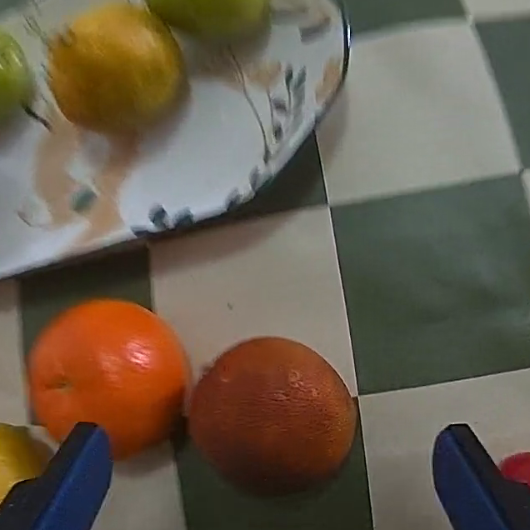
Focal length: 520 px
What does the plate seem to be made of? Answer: It seems to be made of glazed ceramic.
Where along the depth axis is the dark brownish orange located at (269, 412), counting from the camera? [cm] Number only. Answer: 15.1
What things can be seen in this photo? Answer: fruits, a patterned plate, a checkered surface, blue and black gripper fingers
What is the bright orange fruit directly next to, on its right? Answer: a darker, brownish-orange fruit
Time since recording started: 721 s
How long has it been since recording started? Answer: 721 s
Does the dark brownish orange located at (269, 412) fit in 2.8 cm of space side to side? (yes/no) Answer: no
